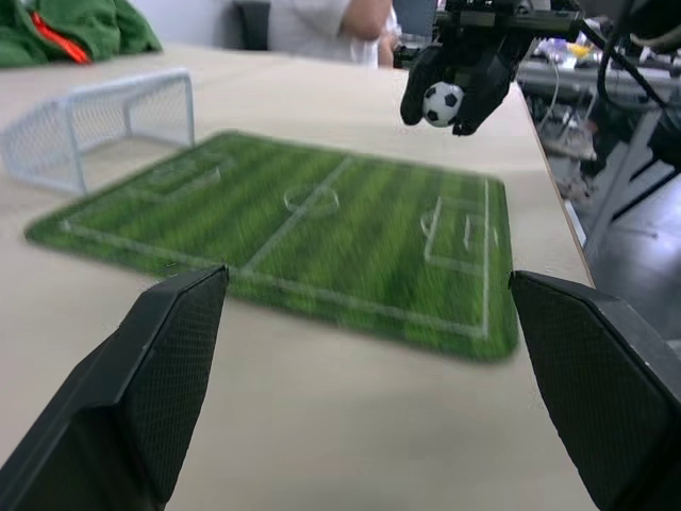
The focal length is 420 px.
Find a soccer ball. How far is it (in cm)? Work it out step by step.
Position in the image: (443, 98)
Edges: (433, 124), (448, 83)
Apparent span = √((448 - 433)² + (124 - 83)²) = 44 px
Actual span ≈ 2.5 cm
Depth = focal length × actual span / apparent span = 420 × 2.5 / 44 = 23.9 cm
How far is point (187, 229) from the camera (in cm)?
21.9
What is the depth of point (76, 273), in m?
0.185
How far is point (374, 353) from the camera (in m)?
0.156
